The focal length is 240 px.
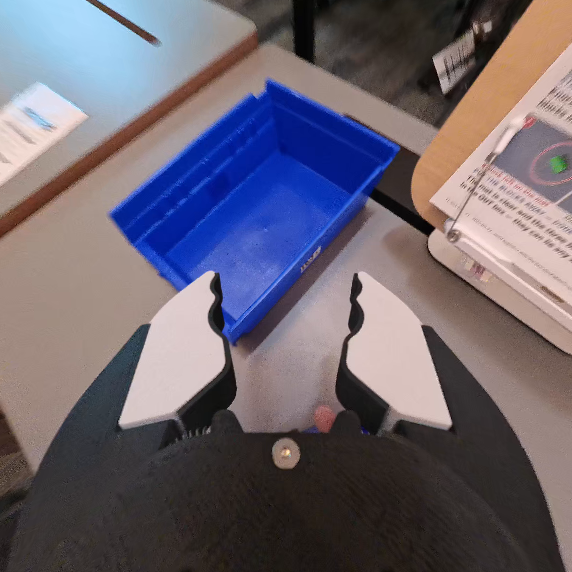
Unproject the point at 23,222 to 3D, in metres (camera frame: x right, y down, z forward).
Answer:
(-0.468, -0.114, 0.429)

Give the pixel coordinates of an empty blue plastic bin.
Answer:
[350, 216]

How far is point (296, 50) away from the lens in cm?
59.1

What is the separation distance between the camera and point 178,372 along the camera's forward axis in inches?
2.79

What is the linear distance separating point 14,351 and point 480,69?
214.2cm

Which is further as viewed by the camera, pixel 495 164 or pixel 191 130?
pixel 191 130

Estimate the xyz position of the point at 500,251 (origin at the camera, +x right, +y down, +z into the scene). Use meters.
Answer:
(0.197, -0.032, 0.220)

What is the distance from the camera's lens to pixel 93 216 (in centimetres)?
41.4

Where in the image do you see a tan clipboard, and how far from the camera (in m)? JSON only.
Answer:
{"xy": [464, 108], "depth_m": 0.203}

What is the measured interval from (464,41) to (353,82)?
0.591 metres

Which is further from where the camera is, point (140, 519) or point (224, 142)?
point (224, 142)

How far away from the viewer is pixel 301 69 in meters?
0.483

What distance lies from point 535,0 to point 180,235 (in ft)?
1.343

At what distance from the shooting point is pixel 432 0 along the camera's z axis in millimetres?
1663

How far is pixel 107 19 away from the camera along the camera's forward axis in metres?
0.568

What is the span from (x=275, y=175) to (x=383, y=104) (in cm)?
24.3

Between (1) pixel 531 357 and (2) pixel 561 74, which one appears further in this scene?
(1) pixel 531 357

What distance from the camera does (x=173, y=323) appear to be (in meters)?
0.089

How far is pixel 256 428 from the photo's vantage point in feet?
0.957
